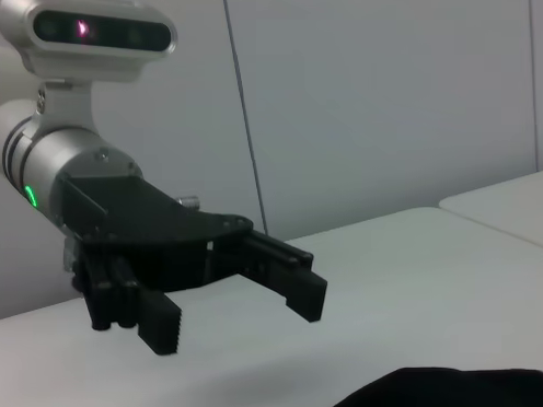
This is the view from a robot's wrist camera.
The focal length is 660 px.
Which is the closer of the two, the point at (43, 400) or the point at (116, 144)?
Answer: point at (43, 400)
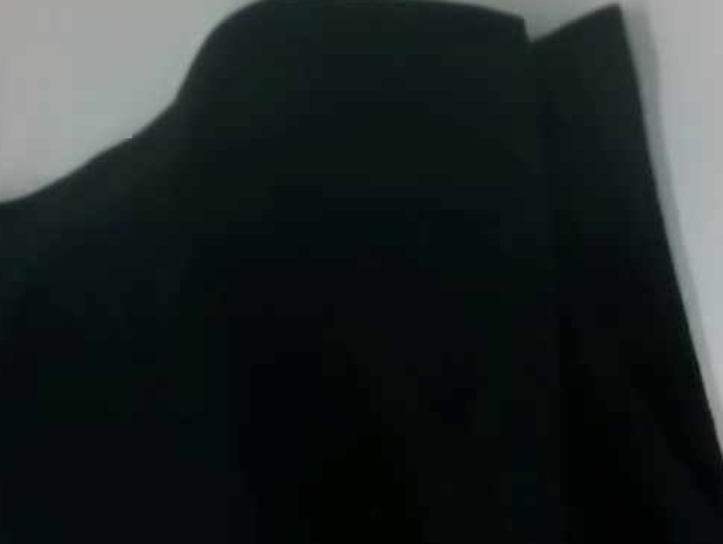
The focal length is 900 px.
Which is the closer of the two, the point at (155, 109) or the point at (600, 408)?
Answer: point at (600, 408)
